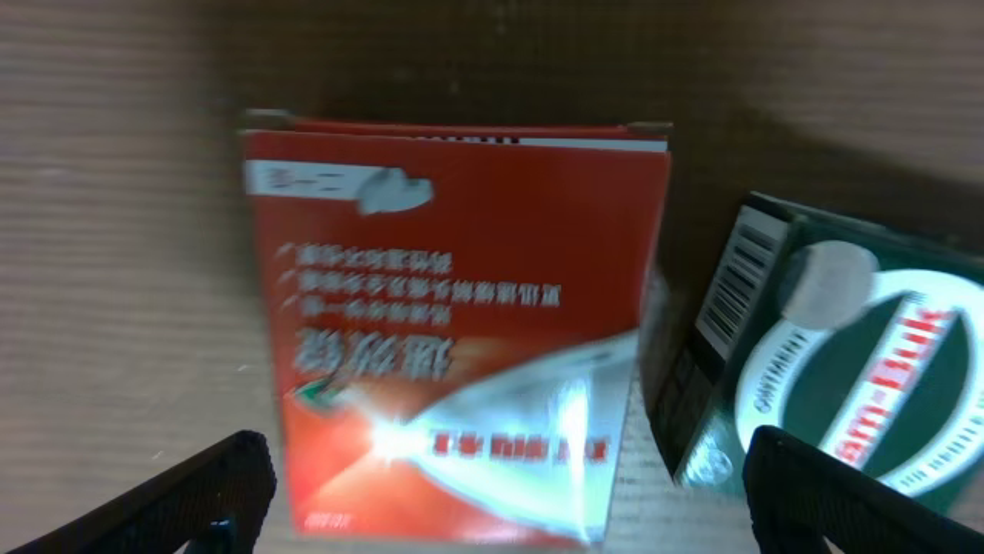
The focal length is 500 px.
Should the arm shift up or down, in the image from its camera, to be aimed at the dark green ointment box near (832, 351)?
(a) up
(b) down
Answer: a
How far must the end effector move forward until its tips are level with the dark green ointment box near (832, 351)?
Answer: 0.009m
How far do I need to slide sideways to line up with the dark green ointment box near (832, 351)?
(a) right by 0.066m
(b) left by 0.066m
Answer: a
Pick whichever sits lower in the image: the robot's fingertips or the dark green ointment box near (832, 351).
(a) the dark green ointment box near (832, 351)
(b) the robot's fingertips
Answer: b
